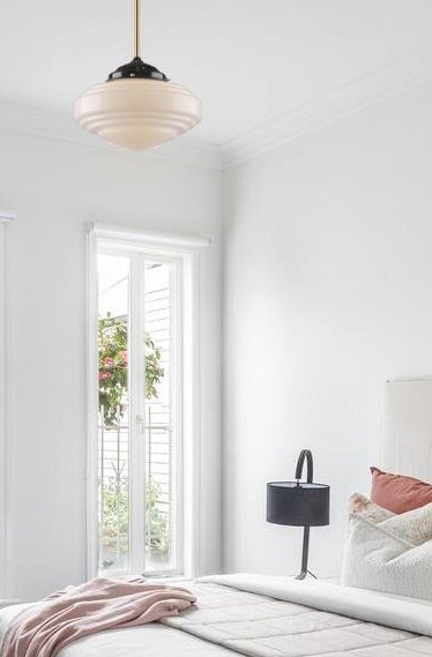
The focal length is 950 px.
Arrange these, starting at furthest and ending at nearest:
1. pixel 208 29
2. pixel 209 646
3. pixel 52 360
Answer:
pixel 52 360, pixel 208 29, pixel 209 646

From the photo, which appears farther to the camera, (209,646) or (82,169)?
(82,169)

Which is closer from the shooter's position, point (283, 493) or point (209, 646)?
point (209, 646)

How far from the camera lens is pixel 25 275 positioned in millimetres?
4941

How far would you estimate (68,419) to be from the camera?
16.4ft

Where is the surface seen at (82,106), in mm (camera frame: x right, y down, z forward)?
(-394, -653, 2858)

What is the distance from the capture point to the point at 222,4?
12.3 feet

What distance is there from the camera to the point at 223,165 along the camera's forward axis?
18.5ft

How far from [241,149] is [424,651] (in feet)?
11.6

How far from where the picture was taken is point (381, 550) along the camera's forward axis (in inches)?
124

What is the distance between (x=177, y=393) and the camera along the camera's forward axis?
547 centimetres

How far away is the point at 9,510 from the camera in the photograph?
476 centimetres

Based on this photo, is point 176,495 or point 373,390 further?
point 176,495

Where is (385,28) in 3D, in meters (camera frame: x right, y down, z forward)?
(0.70, -1.24, 3.98)

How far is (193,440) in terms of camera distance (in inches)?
213

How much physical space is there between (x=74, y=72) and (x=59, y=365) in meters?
1.49

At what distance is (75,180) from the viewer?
16.9 ft

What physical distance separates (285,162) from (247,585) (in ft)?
8.47

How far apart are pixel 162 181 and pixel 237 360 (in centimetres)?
110

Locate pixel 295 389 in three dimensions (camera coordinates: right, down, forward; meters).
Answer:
(0.42, 0.33, 4.99)

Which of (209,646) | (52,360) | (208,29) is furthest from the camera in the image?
(52,360)

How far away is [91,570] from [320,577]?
1.23m

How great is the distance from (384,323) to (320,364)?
0.51m
